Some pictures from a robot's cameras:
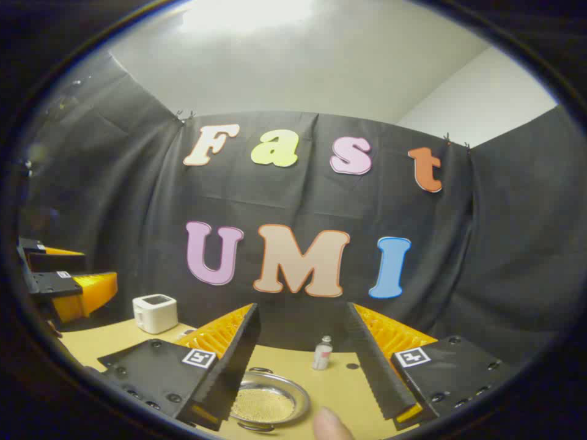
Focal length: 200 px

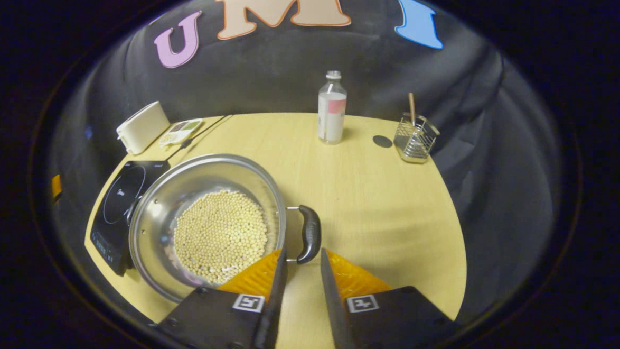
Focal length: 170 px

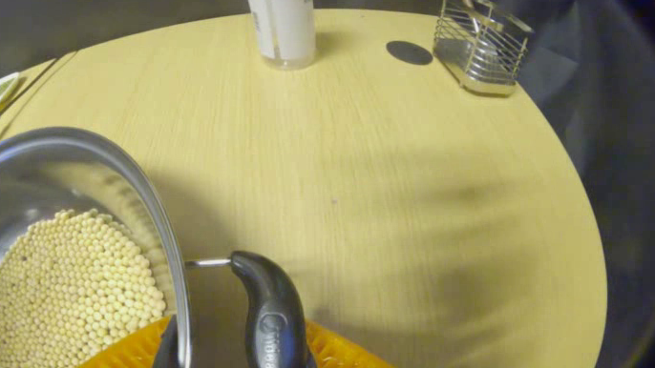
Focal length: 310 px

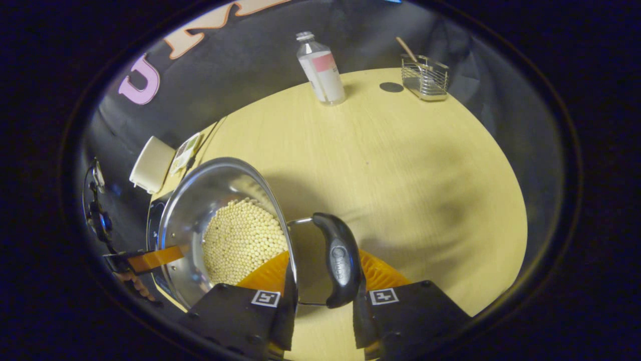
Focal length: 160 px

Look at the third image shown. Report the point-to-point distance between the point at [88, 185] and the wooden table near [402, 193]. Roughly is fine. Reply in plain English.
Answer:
Around 22 cm.
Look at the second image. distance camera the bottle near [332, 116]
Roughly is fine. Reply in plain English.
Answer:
Depth: 34 cm.
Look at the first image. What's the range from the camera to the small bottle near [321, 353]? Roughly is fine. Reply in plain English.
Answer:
About 54 cm from the camera.
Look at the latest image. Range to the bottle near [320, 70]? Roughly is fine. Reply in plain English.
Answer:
Estimated at 21 cm.
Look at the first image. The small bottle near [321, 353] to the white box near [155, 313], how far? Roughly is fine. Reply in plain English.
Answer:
My estimate is 68 cm.
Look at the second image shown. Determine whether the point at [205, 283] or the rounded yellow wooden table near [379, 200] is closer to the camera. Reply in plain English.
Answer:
The closer one is the point at [205, 283].
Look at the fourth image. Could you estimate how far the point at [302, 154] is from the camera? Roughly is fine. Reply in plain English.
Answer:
26 cm.
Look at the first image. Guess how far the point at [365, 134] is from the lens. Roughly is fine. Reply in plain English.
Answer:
It's about 87 cm away.
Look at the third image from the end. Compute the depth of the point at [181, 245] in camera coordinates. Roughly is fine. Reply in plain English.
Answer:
Somewhere near 21 cm.
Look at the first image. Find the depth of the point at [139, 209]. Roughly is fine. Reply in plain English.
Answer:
I'd say 72 cm.
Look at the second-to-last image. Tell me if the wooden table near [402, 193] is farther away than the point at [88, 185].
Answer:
yep
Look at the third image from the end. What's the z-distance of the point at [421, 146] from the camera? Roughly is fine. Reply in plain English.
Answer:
33 cm, roughly.
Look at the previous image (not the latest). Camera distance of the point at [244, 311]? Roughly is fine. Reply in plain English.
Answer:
About 16 cm.
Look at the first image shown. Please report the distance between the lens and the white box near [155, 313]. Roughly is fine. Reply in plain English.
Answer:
The depth is 56 cm.
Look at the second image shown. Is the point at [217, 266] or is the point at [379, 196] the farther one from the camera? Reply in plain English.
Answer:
It's the point at [379, 196].
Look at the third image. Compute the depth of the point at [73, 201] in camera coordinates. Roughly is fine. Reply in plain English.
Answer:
The point at [73, 201] sits about 17 cm away.
